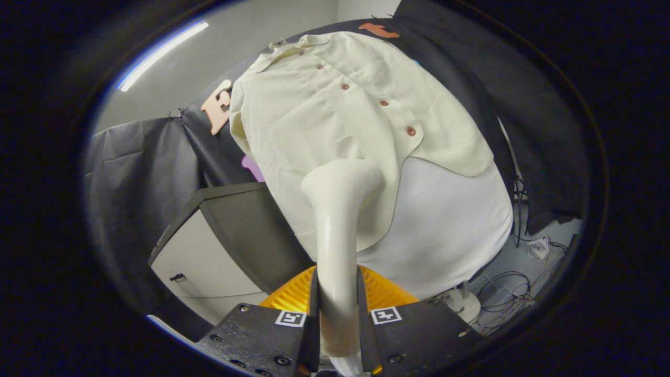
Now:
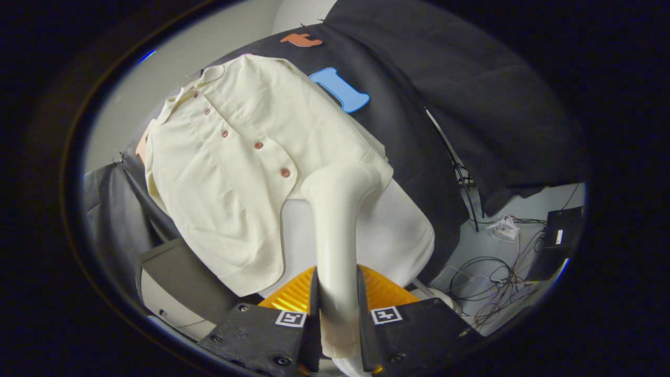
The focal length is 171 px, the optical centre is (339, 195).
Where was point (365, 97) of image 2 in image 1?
hidden
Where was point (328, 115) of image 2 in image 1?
[446, 95]
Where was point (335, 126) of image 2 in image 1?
[452, 105]
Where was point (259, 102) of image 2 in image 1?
[380, 69]
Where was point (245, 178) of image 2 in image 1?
[369, 128]
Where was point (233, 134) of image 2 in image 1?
[357, 88]
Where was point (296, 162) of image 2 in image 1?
[422, 124]
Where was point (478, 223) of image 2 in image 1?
[520, 239]
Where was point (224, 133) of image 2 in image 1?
[344, 86]
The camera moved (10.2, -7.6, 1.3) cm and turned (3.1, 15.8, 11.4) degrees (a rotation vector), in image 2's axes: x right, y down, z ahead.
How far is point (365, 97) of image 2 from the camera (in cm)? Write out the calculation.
Same point in image 1: hidden, so can't triangulate
Depth ≈ 61.5 cm
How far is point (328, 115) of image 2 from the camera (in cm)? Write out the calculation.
Same point in image 1: (446, 95)
Lens distortion: too large to triangulate
Depth ≈ 25.4 cm
